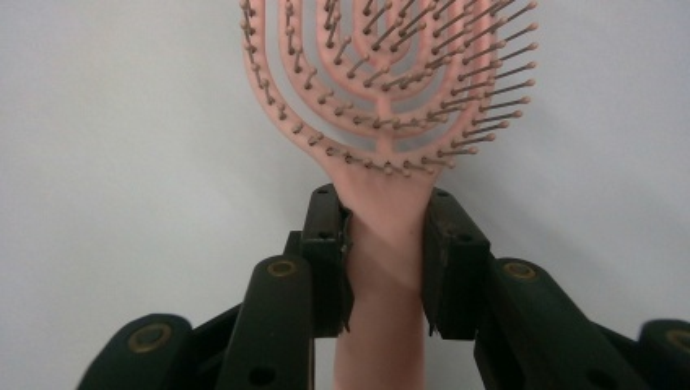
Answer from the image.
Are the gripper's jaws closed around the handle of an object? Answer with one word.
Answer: Yes
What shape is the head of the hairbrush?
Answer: The visible part of the head is rounded, with curved, nested bands separated by open gaps.
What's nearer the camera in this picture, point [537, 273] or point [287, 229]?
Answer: point [537, 273]
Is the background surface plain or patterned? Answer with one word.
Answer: Plain
